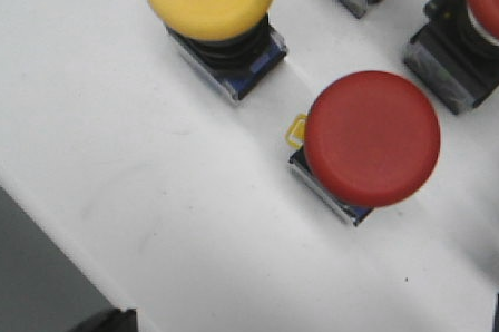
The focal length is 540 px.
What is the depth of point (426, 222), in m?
0.23
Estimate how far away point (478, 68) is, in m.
0.19
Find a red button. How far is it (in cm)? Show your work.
Location: (372, 140)
Edges: (372, 71), (372, 206)
Apparent size = 206 - 71 = 135 px
True size ~ 3.8 cm
Depth = focal length * true size / apparent size = 540 * 3.8 / 135 = 15.2 cm
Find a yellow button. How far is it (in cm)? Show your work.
Location: (208, 7)
Edges: (152, 7), (268, 7)
Apparent size = 268 - 152 = 116 px
True size ~ 3.2 cm
Depth = focal length * true size / apparent size = 540 * 3.2 / 116 = 14.9 cm
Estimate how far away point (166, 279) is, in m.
0.22
